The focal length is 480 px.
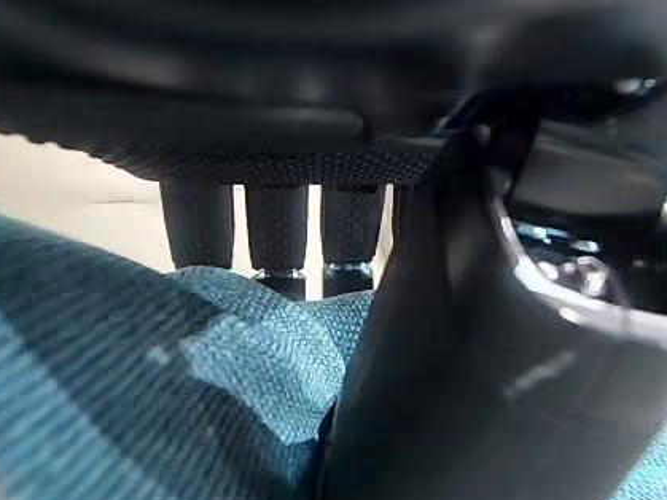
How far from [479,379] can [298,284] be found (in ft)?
0.290

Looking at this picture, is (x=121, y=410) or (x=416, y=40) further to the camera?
(x=121, y=410)

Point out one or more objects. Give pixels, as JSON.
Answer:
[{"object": "blue cushion", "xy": [43, 424]}]

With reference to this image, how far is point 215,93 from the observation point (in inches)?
2.48

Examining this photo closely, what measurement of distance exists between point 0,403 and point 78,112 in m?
0.042

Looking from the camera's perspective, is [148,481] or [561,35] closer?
[561,35]

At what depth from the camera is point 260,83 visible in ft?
0.201

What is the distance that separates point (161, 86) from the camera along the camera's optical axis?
0.062 metres

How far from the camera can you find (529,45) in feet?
0.177

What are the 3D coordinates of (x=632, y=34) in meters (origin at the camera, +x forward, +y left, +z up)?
(0.053, -0.034, 0.024)

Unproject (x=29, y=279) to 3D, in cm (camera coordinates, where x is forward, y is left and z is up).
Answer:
(7.7, 4.8, -0.5)

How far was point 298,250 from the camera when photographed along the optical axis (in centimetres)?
14.3

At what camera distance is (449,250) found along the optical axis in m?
0.065

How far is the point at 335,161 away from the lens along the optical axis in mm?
82

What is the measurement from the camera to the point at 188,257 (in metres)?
0.136

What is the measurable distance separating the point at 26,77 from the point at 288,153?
0.121 feet
